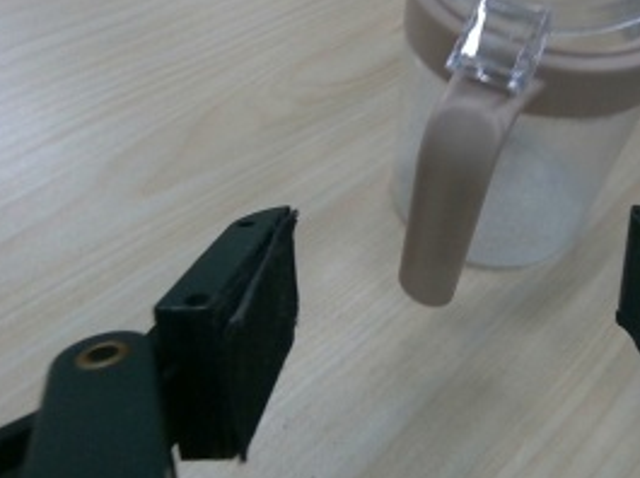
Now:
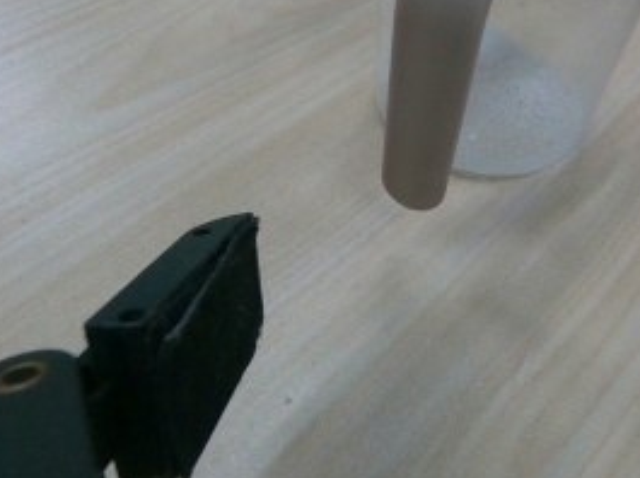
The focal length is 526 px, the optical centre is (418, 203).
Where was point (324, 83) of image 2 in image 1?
[346, 171]
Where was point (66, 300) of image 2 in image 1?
hidden
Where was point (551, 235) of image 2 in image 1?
[548, 324]
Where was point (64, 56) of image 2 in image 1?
[113, 141]
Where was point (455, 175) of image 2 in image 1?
[464, 268]
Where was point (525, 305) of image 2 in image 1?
[523, 392]
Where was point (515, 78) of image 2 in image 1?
[518, 192]
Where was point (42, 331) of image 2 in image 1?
hidden
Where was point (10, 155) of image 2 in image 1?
[67, 237]
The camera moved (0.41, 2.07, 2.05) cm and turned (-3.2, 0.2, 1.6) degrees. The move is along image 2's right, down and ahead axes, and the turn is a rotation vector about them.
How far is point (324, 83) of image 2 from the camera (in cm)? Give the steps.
Match in image 1: (346, 171)
Lens distortion: small
Corrected for the turn = (346, 171) rotated by (3.2, -0.2, -1.6) degrees = (342, 143)
Shift in y = 143 − 83 = 60 px
Pixels from centre = 143 − 203 = -60 px
Depth = (focal length × move down − pixels from centre × move ahead) ÷ shift = (526 × 2.07 − (-60) × 2.05) ÷ 60 = (1088.82 − (-123)) ÷ 60 = 1211.82 ÷ 60 = 20.2 cm
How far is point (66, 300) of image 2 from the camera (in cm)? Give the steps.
Match in image 1: hidden, so can't triangulate
Depth ≈ 13.9 cm
